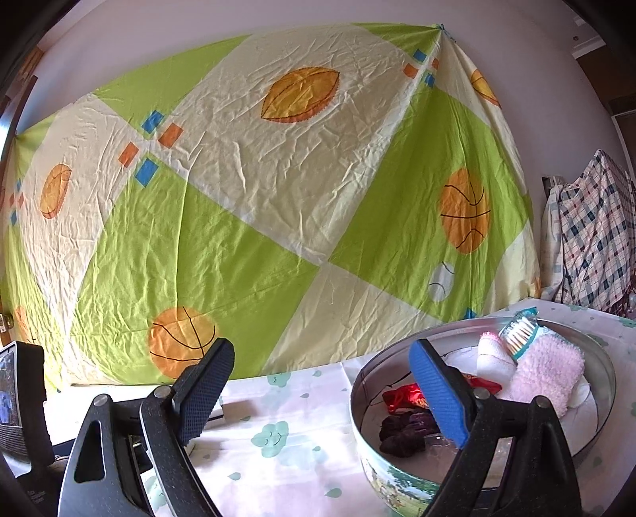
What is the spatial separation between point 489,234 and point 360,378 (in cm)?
39.8

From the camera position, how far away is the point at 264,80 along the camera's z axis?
12.38 inches

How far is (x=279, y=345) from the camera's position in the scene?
15.32 inches

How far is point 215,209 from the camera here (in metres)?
0.33

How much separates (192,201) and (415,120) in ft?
1.33

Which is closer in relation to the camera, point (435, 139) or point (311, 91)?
point (311, 91)

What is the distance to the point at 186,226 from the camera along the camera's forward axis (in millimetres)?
320

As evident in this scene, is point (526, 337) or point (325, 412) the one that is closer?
point (526, 337)

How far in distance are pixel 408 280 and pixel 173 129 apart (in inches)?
19.13

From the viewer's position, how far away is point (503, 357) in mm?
198

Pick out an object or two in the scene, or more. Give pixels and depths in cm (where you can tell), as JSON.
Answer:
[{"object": "dark scrunchie", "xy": [402, 431], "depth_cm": 16.9}, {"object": "red pouch", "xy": [404, 397], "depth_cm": 20.4}, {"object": "tin", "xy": [402, 477]}, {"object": "pink fluffy cloth", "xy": [547, 374]}, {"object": "plaid cloth", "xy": [588, 238]}, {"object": "toothbrush", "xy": [516, 332], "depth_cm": 21.6}]

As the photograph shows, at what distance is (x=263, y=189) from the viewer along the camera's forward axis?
1.093ft

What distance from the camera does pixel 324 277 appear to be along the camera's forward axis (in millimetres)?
379

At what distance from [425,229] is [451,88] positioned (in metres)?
0.36

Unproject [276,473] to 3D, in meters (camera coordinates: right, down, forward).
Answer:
(-0.043, 0.193, 0.175)

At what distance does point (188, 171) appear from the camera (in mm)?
312

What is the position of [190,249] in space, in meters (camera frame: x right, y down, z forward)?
(-0.192, -0.036, 0.325)

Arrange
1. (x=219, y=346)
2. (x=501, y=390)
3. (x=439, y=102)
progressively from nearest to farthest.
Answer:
(x=219, y=346) → (x=501, y=390) → (x=439, y=102)
